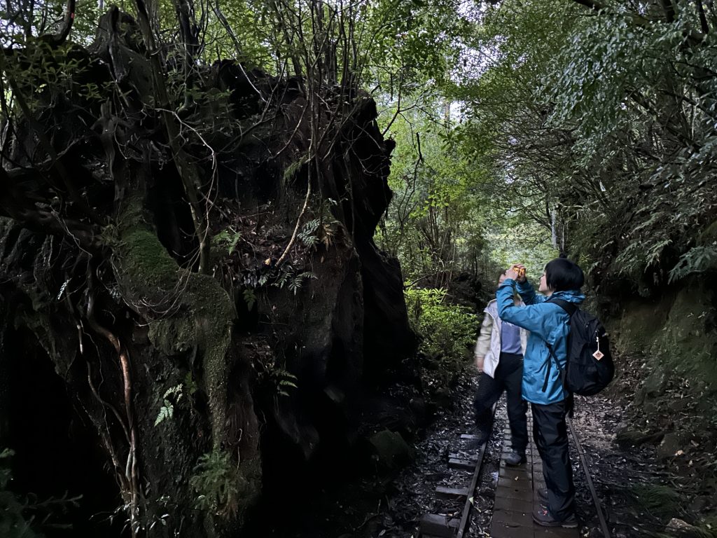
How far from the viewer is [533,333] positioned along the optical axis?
14.8ft

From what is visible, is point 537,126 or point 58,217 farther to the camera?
point 537,126

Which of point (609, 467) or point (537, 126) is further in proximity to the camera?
point (537, 126)

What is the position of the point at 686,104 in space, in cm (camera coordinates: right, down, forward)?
(668, -334, 868)

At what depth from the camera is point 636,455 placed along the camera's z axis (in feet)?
20.8

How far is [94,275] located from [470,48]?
33.4ft

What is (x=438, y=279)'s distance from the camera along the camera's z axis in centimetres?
1717

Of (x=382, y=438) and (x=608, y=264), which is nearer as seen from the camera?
(x=382, y=438)

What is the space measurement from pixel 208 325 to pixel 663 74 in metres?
5.39

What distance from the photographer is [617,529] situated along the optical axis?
14.7 feet

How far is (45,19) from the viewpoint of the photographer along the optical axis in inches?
170

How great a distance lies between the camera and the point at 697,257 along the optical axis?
5465 mm

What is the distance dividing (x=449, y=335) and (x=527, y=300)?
6.26m

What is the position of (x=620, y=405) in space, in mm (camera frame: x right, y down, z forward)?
(5157, 2692, 8383)

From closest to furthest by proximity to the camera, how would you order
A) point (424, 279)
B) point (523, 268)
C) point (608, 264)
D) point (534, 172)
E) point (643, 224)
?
point (523, 268), point (643, 224), point (608, 264), point (534, 172), point (424, 279)

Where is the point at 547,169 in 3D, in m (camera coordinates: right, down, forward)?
(5.64, -2.96, 12.73)

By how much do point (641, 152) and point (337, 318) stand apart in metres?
6.27

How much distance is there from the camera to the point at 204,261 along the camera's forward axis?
4.93m

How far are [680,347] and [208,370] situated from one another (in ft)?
25.5

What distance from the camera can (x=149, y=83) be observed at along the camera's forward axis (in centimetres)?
582

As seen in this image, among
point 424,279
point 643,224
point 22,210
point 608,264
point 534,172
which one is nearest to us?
point 22,210

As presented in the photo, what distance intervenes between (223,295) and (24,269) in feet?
8.24

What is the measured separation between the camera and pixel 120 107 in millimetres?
5734
